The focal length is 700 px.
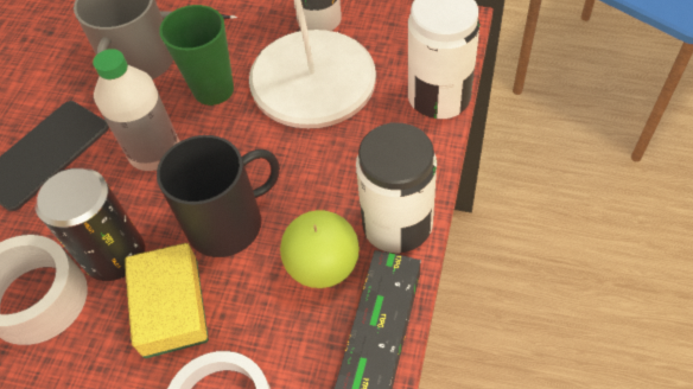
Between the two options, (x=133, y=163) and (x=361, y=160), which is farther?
(x=133, y=163)

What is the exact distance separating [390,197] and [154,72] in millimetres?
412

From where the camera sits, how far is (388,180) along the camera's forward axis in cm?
64.6

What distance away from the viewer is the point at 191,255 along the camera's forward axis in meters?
0.74

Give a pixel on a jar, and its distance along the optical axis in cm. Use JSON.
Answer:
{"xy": [442, 51], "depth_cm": 75.3}

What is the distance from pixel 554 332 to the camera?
1.57 m

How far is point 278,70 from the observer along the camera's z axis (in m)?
0.89

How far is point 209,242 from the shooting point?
0.74m

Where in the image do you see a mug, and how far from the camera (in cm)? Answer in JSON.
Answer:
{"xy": [121, 8], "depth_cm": 92.8}

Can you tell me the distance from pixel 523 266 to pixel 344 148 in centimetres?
96.1

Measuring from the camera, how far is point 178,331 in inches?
27.07

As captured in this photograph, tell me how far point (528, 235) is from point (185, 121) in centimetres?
107.4

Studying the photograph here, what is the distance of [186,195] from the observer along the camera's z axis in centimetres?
77.8

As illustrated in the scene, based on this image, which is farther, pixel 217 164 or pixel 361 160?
pixel 217 164

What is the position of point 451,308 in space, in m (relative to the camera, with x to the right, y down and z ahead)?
(0.247, 0.269, 1.622)

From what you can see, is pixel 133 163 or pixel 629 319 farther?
pixel 629 319

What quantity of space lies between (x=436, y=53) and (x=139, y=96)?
316 millimetres

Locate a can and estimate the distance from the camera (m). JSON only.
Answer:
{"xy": [89, 222], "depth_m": 0.673}

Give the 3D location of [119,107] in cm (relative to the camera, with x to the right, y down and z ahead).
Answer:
(-23.4, -9.0, 75.2)

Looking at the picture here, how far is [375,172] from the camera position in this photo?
651mm
